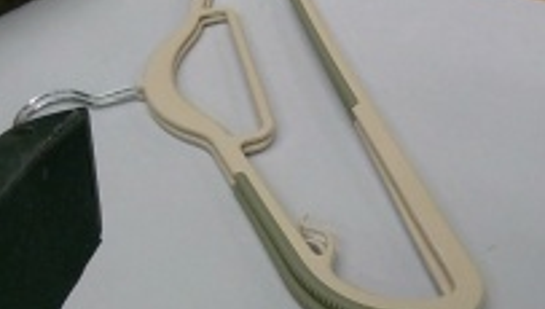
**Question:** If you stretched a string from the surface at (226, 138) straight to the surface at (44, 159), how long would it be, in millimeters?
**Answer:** I'd say 252 millimeters.

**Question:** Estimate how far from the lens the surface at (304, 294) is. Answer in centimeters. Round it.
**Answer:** Maybe 25 centimeters.

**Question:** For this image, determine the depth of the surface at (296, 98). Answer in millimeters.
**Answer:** The camera is 354 millimeters from the surface at (296, 98).

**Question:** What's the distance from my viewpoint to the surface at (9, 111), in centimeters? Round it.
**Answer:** Around 39 centimeters.

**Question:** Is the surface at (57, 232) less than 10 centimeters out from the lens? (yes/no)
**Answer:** Yes

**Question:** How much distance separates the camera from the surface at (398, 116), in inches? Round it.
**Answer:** 13 inches.

